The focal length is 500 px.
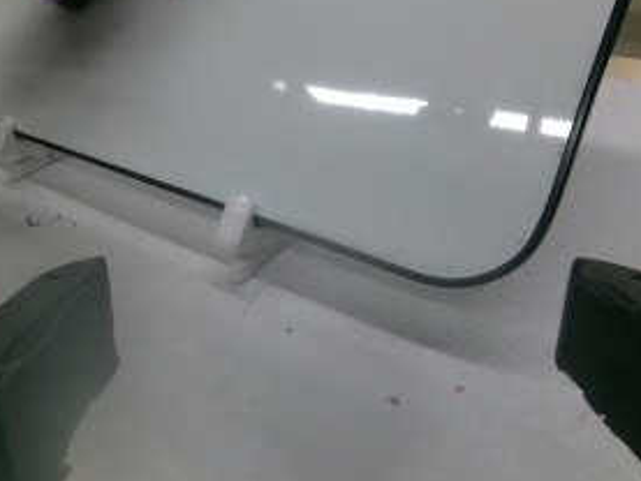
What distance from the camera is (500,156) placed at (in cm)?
16.2

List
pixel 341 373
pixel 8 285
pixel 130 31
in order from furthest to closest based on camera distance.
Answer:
pixel 130 31 → pixel 8 285 → pixel 341 373

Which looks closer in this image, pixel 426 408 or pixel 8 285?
pixel 426 408

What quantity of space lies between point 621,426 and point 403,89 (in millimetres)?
126

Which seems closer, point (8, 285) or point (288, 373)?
point (288, 373)

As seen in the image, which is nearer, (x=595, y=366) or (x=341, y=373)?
(x=595, y=366)

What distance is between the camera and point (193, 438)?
0.156 m

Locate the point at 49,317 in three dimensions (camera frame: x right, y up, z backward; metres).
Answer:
(-0.039, -0.011, -0.069)

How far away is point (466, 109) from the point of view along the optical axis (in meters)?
0.167

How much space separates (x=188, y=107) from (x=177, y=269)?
0.232ft

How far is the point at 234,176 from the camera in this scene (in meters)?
0.203

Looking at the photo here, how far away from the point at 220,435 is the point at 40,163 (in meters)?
0.218

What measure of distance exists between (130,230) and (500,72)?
0.575ft

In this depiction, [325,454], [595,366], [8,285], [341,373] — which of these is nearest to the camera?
[595,366]

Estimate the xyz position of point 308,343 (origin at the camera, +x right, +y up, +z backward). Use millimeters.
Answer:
(-4, -38, -183)

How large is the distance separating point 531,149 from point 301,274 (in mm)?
100

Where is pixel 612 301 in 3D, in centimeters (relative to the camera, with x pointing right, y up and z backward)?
(4.6, -1.0, -8.3)

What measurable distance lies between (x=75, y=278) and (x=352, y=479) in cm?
10.3

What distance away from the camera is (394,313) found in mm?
193

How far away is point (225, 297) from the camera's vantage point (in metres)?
0.203

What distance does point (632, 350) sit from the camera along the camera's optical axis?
8.0 cm

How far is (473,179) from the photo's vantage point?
16.5 centimetres

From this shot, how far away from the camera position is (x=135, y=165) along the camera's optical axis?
226 millimetres
